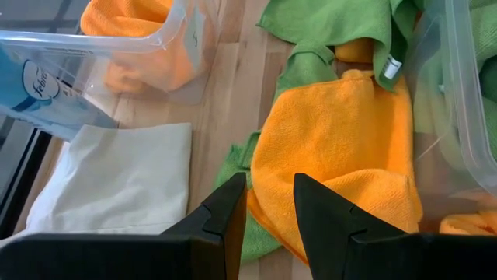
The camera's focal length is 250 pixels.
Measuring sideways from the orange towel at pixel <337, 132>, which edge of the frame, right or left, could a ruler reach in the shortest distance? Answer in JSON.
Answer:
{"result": "right"}
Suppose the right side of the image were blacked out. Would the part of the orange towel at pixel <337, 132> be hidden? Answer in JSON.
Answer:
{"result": "yes"}
